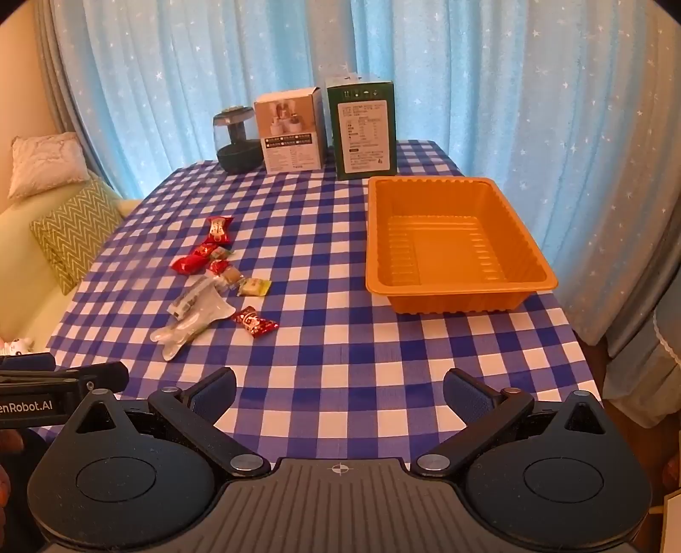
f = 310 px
[request] Depth estimate for the surface at column 276, row 64, please. Give it in cm.
[reply] 78
[request] Depth estimate for the surface at column 121, row 80, please. Give it in cm.
[reply] 87
[request] Depth estimate for the surface at column 85, row 180, please. Give it in cm.
[reply] 106
